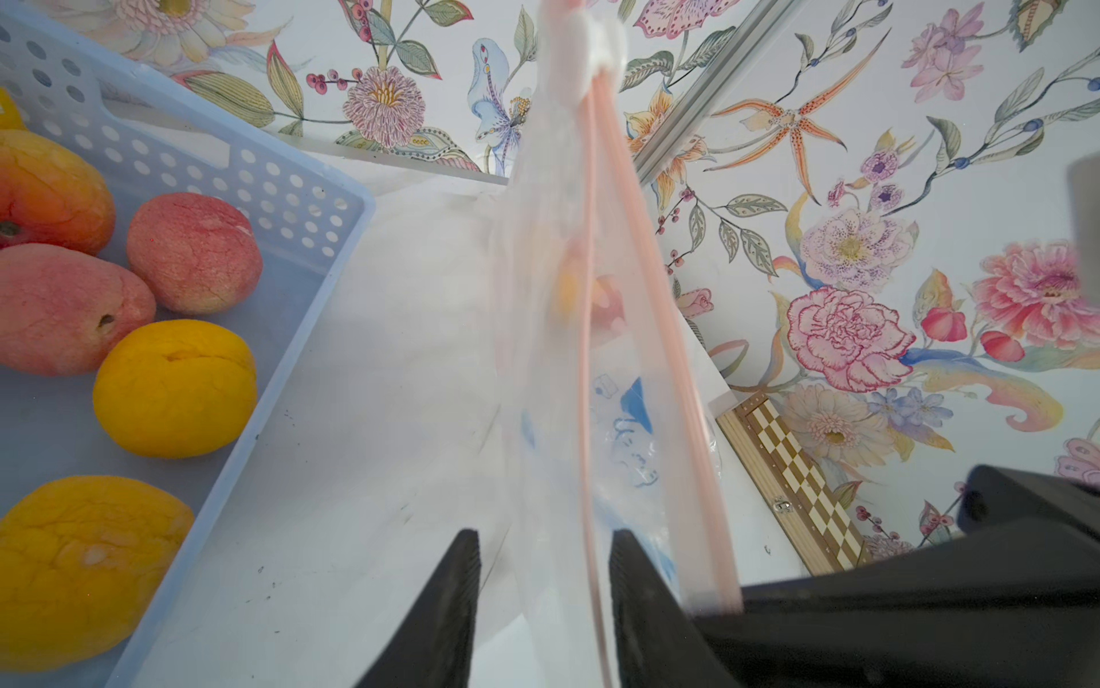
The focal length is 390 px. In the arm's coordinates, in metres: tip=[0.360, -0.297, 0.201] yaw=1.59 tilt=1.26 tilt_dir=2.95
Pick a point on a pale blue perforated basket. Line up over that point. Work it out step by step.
Pale blue perforated basket: at (286, 179)
Where the gripper would land: (365, 637)
Error right in the image ≈ -0.136 m
Error up in the image ≈ 0.227 m
Image right, in the arm's axes = (cos(yaw), sin(yaw)) = (cos(1.59), sin(1.59)) = (-0.019, 1.000)
Image up, in the arm's axes = (-sin(yaw), cos(yaw)) = (-1.000, -0.019)
Move = error right × image right + error up × image up = -0.136 × (-0.019, 1.000) + 0.227 × (-1.000, -0.019) = (-0.224, -0.140) m
New position = tip + move = (0.360, -0.297) + (-0.224, -0.140) = (0.136, -0.437) m
Length of the move = √((-0.224)² + (-0.140)²) = 0.264 m
Lined up before moving (within 0.02 m)? 0.264 ≥ 0.02, so no
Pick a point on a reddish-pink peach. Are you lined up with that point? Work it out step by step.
Reddish-pink peach: at (193, 253)
Where the gripper would land: (365, 637)
Error right in the image ≈ -0.153 m
Error up in the image ≈ 0.154 m
Image right, in the arm's axes = (cos(yaw), sin(yaw)) = (cos(1.59), sin(1.59)) = (-0.019, 1.000)
Image up, in the arm's axes = (-sin(yaw), cos(yaw)) = (-1.000, -0.019)
Move = error right × image right + error up × image up = -0.153 × (-0.019, 1.000) + 0.154 × (-1.000, -0.019) = (-0.151, -0.156) m
New position = tip + move = (0.360, -0.297) + (-0.151, -0.156) = (0.209, -0.453) m
Length of the move = √((-0.151)² + (-0.156)²) = 0.217 m
Lined up (within 0.02 m)? 0.217 ≥ 0.02, so no
